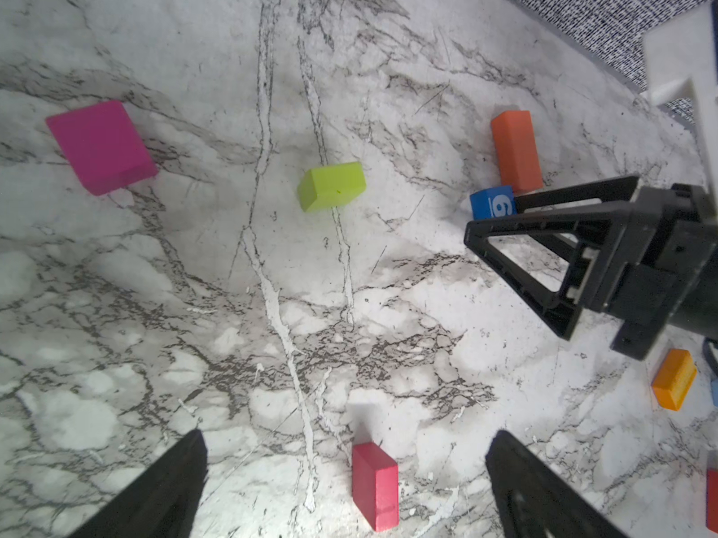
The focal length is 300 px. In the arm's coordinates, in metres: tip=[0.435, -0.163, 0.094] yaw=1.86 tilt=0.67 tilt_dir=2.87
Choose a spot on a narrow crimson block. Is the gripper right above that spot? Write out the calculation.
Narrow crimson block: pixel (374, 492)
Spot straight below the gripper: (284, 384)
Gap right in the image ≈ 0.042 m
Gap up in the image ≈ -0.051 m
Image right, in the arm's axes = (cos(yaw), sin(yaw)) = (cos(1.86), sin(1.86)) = (-0.285, 0.958)
Image up, in the arm's axes = (-sin(yaw), cos(yaw)) = (-0.958, -0.285)
Move = gap right × image right + gap up × image up = 0.042 × (-0.285, 0.958) + (-0.051) × (-0.958, -0.285) = (0.037, 0.055) m
New position = tip + move = (0.435, -0.163) + (0.037, 0.055) = (0.472, -0.108) m
Distance to move = √(0.037² + 0.055²) = 0.066 m
Lined up (within 0.02 m)? 0.066 ≥ 0.02, so no
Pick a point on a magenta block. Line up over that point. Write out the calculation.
Magenta block: pixel (96, 135)
Spot straight below the gripper: (284, 384)
Gap right in the image ≈ -0.088 m
Gap up in the image ≈ 0.113 m
Image right, in the arm's axes = (cos(yaw), sin(yaw)) = (cos(1.86), sin(1.86)) = (-0.285, 0.958)
Image up, in the arm's axes = (-sin(yaw), cos(yaw)) = (-0.958, -0.285)
Move = gap right × image right + gap up × image up = -0.088 × (-0.285, 0.958) + 0.113 × (-0.958, -0.285) = (-0.083, -0.117) m
New position = tip + move = (0.435, -0.163) + (-0.083, -0.117) = (0.352, -0.280) m
Distance to move = √((-0.083)² + (-0.117)²) = 0.143 m
Lined up before the move (within 0.02 m)? 0.143 ≥ 0.02, so no
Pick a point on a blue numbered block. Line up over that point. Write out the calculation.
Blue numbered block: pixel (491, 200)
Spot straight below the gripper: (284, 384)
Gap right in the image ≈ 0.148 m
Gap up in the image ≈ 0.113 m
Image right, in the arm's axes = (cos(yaw), sin(yaw)) = (cos(1.86), sin(1.86)) = (-0.285, 0.958)
Image up, in the arm's axes = (-sin(yaw), cos(yaw)) = (-0.958, -0.285)
Move = gap right × image right + gap up × image up = 0.148 × (-0.285, 0.958) + 0.113 × (-0.958, -0.285) = (-0.150, 0.110) m
New position = tip + move = (0.435, -0.163) + (-0.150, 0.110) = (0.285, -0.053) m
Distance to move = √((-0.150)² + 0.110²) = 0.186 m
Lined up before the move (within 0.02 m)? 0.186 ≥ 0.02, so no
